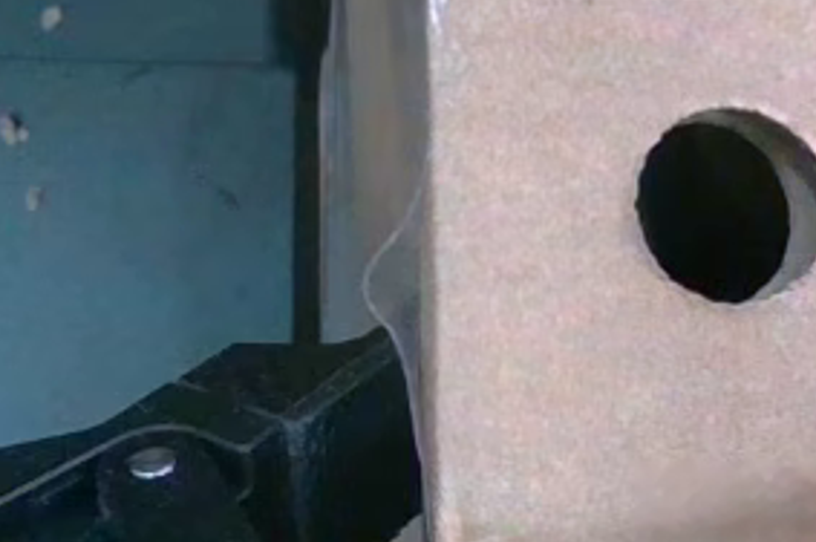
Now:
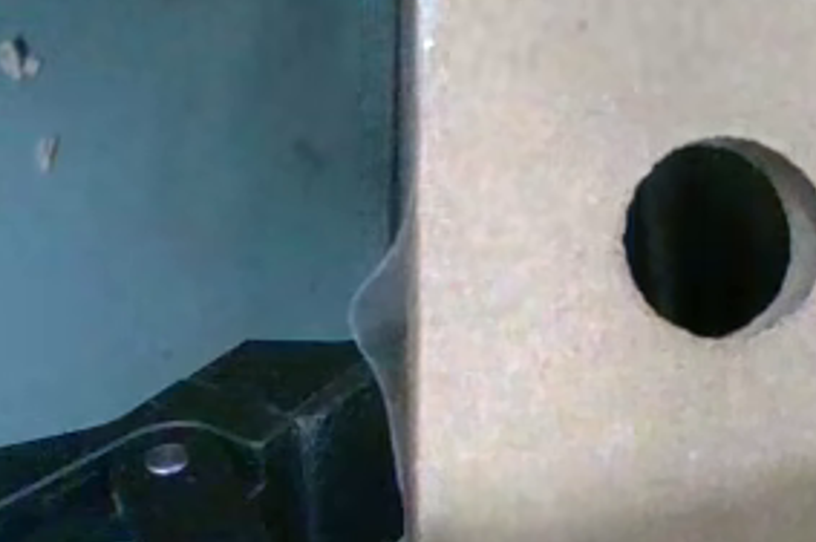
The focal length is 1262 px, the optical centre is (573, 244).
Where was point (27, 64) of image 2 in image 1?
[20, 133]
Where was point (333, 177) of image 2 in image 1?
[247, 214]
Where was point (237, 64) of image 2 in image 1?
[175, 131]
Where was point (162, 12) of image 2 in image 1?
[120, 94]
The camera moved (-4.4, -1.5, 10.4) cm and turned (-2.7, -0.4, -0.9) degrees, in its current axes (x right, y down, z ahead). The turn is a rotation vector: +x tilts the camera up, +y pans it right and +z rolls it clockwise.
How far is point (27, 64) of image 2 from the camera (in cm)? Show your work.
Same point in image 1: (20, 133)
Lens distortion: small
With the camera's turn undone = (20, 133) rotated by (2.7, 0.4, 0.9) degrees = (30, 65)
Shift in x = 30 - 27 = 3 px, too small to triangulate
Depth: about 28.6 cm
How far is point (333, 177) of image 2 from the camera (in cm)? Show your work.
Same point in image 1: (247, 214)
Lens distortion: small
With the camera's turn undone = (247, 214) rotated by (2.7, 0.4, 0.9) degrees = (257, 149)
Shift in x = 257 - 333 = -76 px
Pixels from centre = 257 - 573 = -316 px
Depth = (focal length * move right - pixels from centre * move ahead) / shift = (1262 * (-4.4) - (-316) * 10.4) / (-76) = (-5552.8 - (-3286.4)) / (-76) = -2266.4 / (-76) = 29.8 cm
